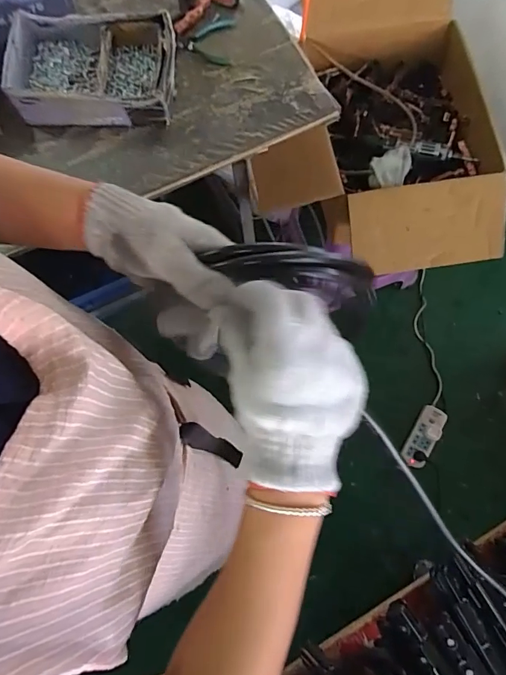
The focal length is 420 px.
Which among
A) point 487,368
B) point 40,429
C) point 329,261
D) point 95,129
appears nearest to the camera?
point 40,429

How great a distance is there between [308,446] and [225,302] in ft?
0.375

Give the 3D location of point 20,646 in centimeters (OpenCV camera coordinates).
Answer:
(-10.2, 13.7, 18.7)

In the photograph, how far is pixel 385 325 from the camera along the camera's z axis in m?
1.394

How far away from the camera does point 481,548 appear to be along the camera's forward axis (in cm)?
51.2

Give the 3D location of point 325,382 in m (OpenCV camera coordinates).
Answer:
(0.045, 0.028, 0.255)

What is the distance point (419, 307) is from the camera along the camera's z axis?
1.374 m

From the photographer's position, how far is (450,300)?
54.08 inches

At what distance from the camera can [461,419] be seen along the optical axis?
128.9 cm

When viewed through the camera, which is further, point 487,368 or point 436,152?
point 487,368

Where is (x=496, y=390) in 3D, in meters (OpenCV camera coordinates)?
(0.796, 0.176, 1.302)

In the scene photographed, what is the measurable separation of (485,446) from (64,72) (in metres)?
1.386

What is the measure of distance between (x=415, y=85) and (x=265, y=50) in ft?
1.419

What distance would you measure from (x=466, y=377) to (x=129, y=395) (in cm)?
131.8

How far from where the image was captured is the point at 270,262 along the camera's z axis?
31.3cm

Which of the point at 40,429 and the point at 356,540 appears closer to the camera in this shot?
the point at 40,429

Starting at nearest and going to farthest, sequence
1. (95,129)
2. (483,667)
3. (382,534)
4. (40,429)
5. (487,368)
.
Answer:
(40,429), (483,667), (95,129), (382,534), (487,368)

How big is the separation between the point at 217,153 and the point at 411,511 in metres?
1.052

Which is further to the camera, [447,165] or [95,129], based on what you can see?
[447,165]

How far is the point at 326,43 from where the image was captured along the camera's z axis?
39.22 inches

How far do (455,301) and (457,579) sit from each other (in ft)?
3.547

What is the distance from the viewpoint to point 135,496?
0.854 ft

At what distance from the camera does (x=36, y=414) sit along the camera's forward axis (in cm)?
22.1
